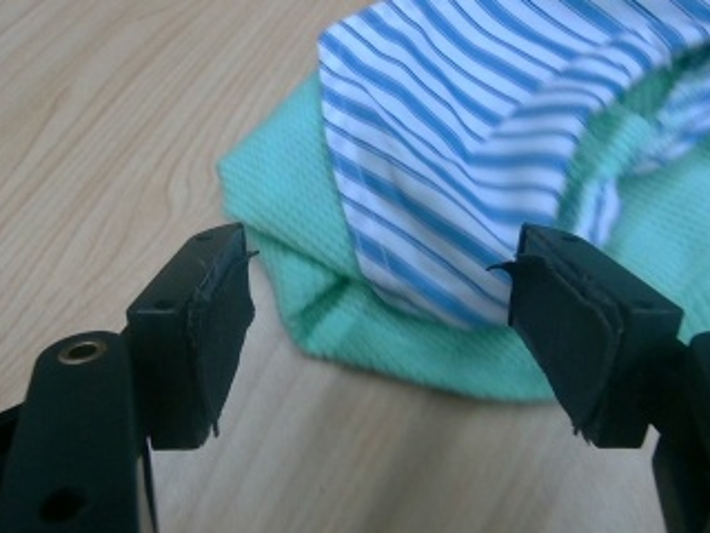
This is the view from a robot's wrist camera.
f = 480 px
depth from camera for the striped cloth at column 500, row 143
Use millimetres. The striped cloth at column 500, row 143 appears at a camera distance of 125 millimetres.
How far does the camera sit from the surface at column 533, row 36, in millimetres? In camera coordinates, the surface at column 533, row 36 has a depth of 146 millimetres.
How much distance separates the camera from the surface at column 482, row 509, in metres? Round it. The camera is separated from the surface at column 482, row 509 by 0.12 metres.
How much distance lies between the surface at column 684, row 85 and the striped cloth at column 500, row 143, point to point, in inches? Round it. Taking depth into account, the surface at column 684, row 85 and the striped cloth at column 500, row 143 are 2 inches apart.
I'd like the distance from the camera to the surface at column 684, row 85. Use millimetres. In camera coordinates, the surface at column 684, row 85 has a depth of 134 millimetres.
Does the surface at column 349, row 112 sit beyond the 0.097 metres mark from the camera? yep
